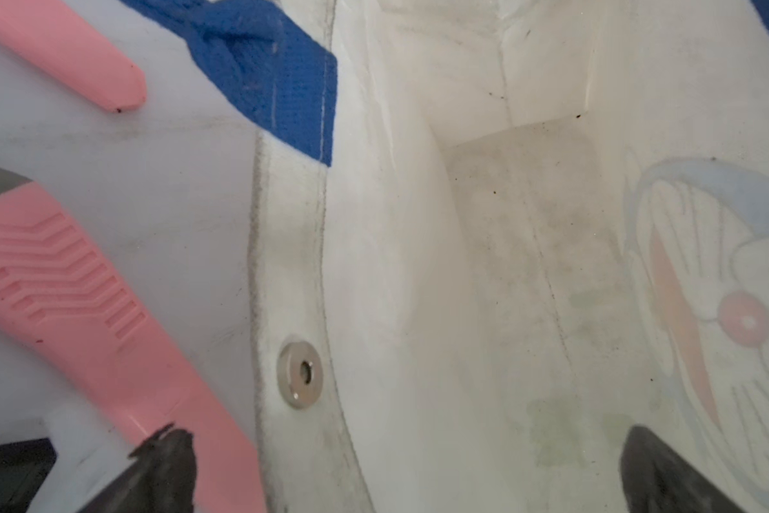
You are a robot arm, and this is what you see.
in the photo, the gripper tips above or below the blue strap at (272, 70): below
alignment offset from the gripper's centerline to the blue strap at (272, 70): left 4cm / up 7cm
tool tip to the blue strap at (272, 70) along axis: 5cm
